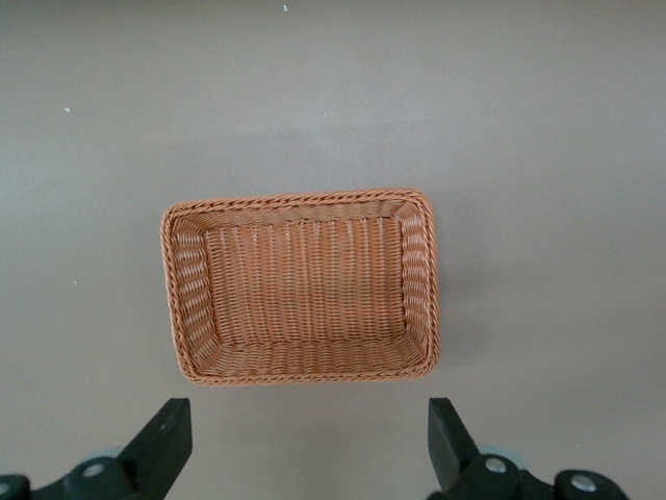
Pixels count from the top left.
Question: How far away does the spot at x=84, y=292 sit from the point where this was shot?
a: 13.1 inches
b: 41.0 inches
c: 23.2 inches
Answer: c: 23.2 inches

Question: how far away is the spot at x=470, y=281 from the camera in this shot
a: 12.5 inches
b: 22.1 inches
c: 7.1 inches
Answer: b: 22.1 inches

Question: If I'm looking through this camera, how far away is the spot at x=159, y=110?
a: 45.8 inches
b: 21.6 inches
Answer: b: 21.6 inches

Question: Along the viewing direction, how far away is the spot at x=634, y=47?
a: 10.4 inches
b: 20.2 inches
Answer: b: 20.2 inches

